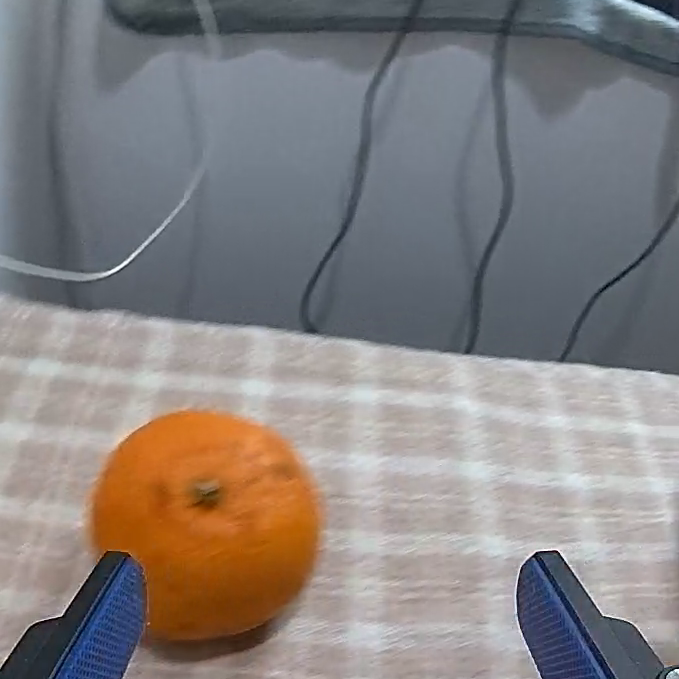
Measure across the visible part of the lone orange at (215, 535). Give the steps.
Actual size ≈ 7.0 cm
Opposite edges: (143, 424), (271, 619)
Size in pixels = sqrt((271 - 143)^2 + (619 - 424)^2) = 233 px
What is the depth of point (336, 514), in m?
0.230
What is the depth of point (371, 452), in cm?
25.5
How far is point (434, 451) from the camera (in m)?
0.260
